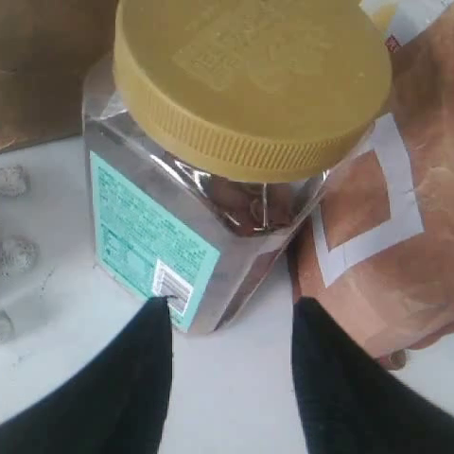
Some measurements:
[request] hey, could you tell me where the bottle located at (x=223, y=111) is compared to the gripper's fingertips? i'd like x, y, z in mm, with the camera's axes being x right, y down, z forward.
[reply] -3, -60, 17
